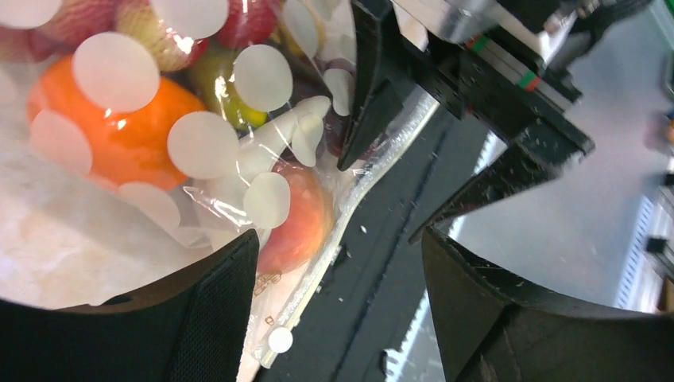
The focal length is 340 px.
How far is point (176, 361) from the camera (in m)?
0.07
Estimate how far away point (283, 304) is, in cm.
22.5
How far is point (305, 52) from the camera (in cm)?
17.6
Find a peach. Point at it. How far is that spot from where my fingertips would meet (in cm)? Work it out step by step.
Where the fingertips would meet: pixel (342, 236), depth ~ 14.9 cm
Peach: pixel (298, 236), depth ~ 19.4 cm
Forward = object depth - fingertip depth = 19.4 - 14.9 = 4.5 cm
Right of the fingertips ~ -2.5 cm
Down from the fingertips ~ 0.6 cm
Distance = sqrt(forward**2 + right**2 + down**2) = sqrt(4.5**2 + (-2.5)**2 + 0.6**2) = 5.2 cm
